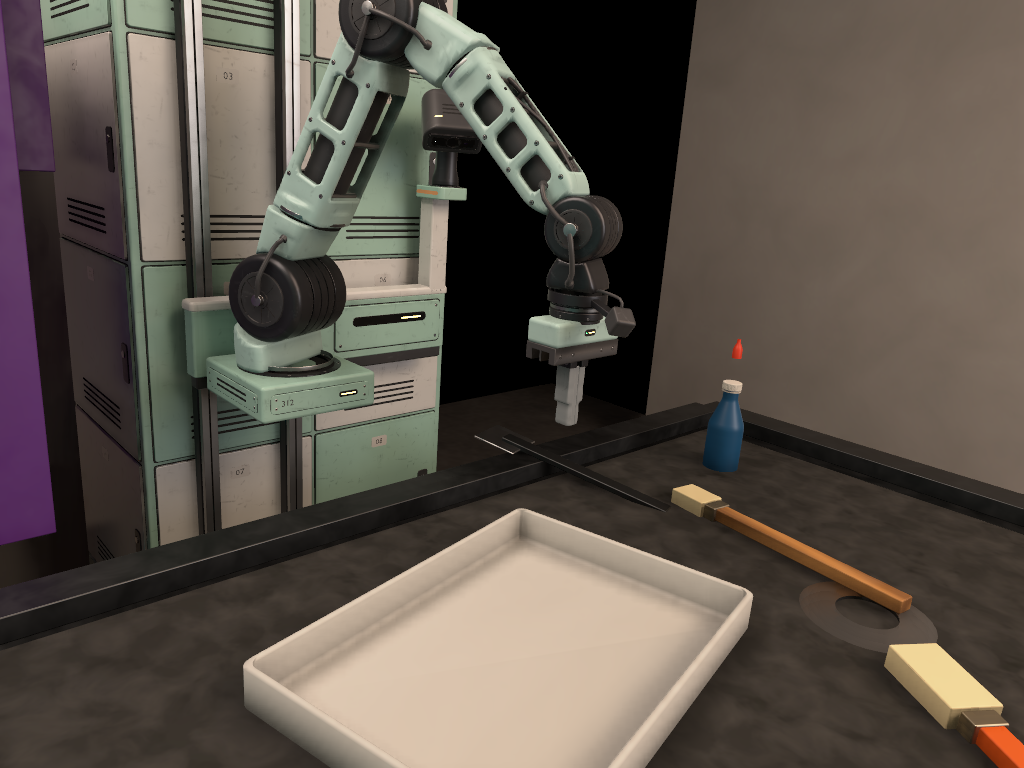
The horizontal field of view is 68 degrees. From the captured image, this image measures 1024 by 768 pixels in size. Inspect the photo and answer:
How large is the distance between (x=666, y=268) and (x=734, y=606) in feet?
8.598

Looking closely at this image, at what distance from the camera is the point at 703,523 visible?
1.104 metres

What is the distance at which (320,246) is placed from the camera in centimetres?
103.2

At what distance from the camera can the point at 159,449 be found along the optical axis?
44.86 inches

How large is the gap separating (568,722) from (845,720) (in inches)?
10.38

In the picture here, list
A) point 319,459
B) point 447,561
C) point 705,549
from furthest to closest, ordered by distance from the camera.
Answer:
1. point 319,459
2. point 705,549
3. point 447,561

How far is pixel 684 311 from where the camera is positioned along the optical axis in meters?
3.295

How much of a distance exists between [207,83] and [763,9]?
2462mm

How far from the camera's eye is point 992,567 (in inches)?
40.72

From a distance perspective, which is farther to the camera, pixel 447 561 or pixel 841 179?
pixel 841 179

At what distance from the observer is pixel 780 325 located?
9.773ft

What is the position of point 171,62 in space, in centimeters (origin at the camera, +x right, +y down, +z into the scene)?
(-45.6, -43.0, 102.0)

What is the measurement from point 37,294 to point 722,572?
1.375 metres

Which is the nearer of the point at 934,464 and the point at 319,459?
the point at 319,459

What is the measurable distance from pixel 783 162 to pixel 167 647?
2.756 m

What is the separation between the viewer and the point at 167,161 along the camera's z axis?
1047 millimetres

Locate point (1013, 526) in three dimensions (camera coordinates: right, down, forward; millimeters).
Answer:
(782, 222, 1190)

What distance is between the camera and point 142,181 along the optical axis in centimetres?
103.2

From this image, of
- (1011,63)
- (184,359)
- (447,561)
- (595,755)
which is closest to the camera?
(595,755)

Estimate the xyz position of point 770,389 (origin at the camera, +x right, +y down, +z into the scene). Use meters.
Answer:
(1.033, 0.022, 3.048)

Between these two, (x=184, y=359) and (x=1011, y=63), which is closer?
(x=184, y=359)

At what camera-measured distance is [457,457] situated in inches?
134.11

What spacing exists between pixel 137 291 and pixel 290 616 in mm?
538
